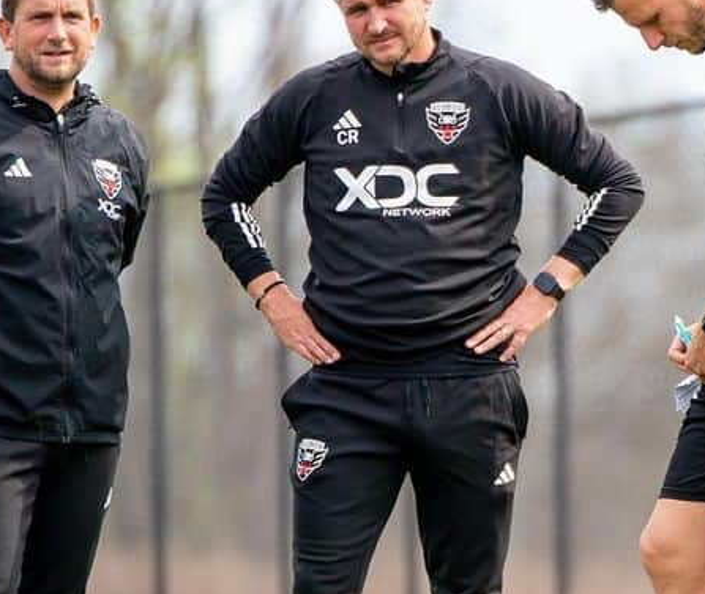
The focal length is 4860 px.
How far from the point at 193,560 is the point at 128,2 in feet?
69.4

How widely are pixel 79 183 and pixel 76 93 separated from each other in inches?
15.3

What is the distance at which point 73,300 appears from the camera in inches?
550

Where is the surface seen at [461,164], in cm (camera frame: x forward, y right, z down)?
(1375, 31, -37)

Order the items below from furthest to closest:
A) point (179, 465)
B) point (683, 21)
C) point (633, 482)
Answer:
point (179, 465)
point (633, 482)
point (683, 21)

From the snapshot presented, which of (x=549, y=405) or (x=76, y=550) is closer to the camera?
(x=76, y=550)

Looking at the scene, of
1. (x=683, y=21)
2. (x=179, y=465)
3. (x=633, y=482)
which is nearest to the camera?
(x=683, y=21)

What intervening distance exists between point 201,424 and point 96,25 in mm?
25151

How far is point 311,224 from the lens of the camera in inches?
550

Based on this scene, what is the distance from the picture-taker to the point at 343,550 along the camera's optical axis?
1348 centimetres

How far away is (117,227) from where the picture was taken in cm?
1438

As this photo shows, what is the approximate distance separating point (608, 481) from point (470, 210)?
19067 mm

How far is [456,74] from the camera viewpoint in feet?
45.7

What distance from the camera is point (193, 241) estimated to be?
40676 millimetres

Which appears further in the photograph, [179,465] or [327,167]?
[179,465]

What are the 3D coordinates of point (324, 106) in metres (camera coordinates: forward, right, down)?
(14.02, -0.08, -0.55)

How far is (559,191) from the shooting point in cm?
3251

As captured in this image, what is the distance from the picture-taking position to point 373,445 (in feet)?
44.8

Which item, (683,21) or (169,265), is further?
(169,265)

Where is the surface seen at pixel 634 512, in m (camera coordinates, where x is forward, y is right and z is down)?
(32.83, 1.91, 1.46)

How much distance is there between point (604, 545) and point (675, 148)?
9.22ft

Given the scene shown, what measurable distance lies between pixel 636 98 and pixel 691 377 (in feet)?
163

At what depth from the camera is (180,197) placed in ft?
130
